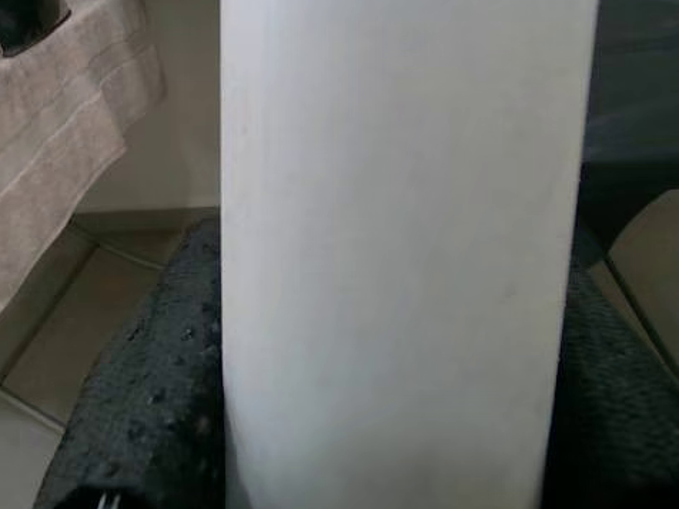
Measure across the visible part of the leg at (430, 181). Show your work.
Actual span ~ 3.7 cm
Edges: (221, 181), (578, 181)
Apparent span = 578 - 221 = 357 px
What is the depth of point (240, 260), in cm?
5.9
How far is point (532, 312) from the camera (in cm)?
5.7
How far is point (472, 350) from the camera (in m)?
0.055
